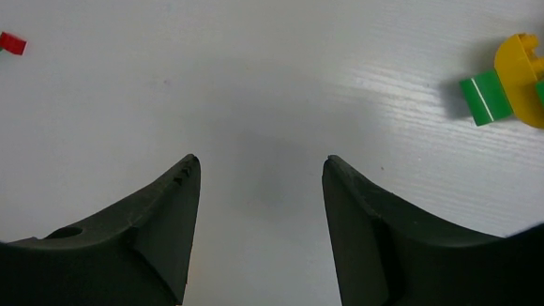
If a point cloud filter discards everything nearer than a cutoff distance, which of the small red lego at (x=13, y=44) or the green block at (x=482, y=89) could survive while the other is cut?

the small red lego

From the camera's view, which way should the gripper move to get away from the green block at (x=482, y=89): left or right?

left

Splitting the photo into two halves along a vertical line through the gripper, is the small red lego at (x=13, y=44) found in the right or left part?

left

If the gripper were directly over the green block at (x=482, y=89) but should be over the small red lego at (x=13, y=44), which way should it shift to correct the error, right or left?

left

